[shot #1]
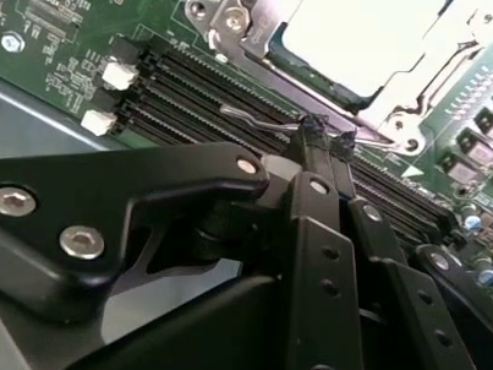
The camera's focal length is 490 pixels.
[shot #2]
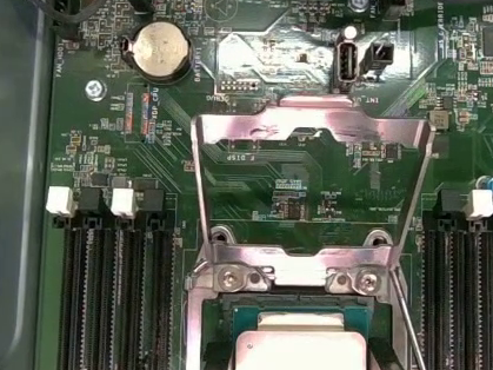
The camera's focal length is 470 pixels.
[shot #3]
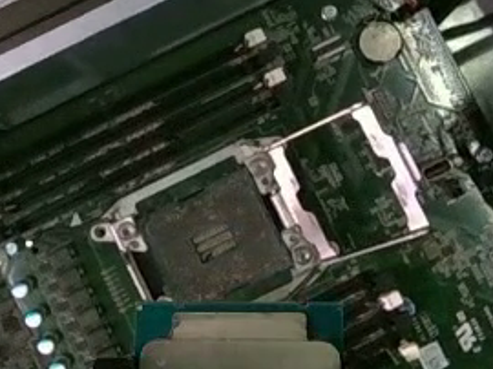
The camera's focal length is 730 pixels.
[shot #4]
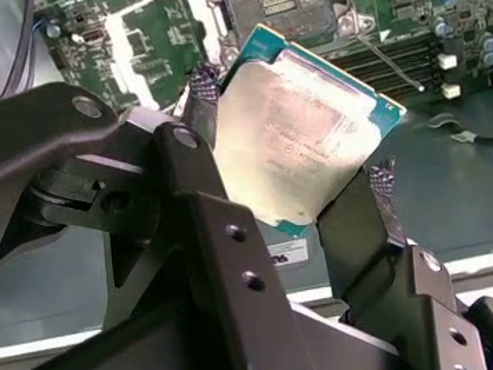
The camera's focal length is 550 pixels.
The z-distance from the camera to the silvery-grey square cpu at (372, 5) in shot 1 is 15.3 centimetres.
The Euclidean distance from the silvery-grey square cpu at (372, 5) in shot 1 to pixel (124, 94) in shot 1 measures 8.9 centimetres.
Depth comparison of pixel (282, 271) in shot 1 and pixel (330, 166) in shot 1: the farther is pixel (330, 166) in shot 1.
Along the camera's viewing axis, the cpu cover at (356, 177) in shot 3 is 35.3 centimetres out.
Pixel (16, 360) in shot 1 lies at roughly 6.7 centimetres from the camera.
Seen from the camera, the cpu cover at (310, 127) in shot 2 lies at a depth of 16.5 centimetres.
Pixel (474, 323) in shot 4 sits 11.1 centimetres from the camera.
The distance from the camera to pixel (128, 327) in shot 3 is 34.9 centimetres.
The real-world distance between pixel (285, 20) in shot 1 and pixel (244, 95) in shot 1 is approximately 3.3 centimetres.
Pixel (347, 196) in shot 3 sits 35.3 centimetres from the camera.
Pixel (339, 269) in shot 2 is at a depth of 15.6 centimetres.
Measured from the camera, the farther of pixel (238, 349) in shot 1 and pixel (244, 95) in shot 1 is pixel (244, 95) in shot 1.
